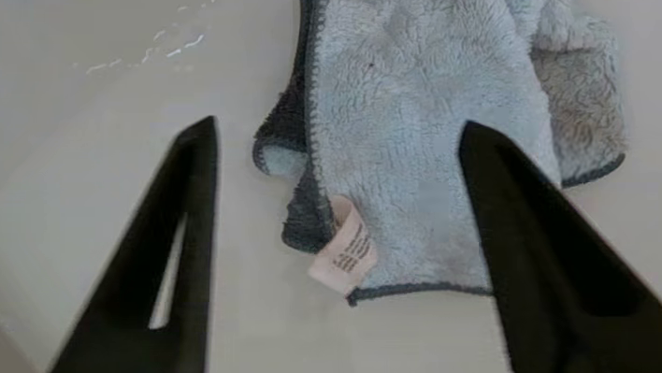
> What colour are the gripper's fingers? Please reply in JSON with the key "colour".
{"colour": "black"}
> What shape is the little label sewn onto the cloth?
Roughly rectangular
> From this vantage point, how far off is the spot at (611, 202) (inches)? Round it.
10 inches
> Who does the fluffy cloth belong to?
Can't tell from the photo
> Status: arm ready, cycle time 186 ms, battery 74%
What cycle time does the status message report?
The reported cycle time is 186 ms.
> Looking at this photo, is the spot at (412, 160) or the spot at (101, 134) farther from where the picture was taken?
the spot at (101, 134)
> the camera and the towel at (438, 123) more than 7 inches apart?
yes
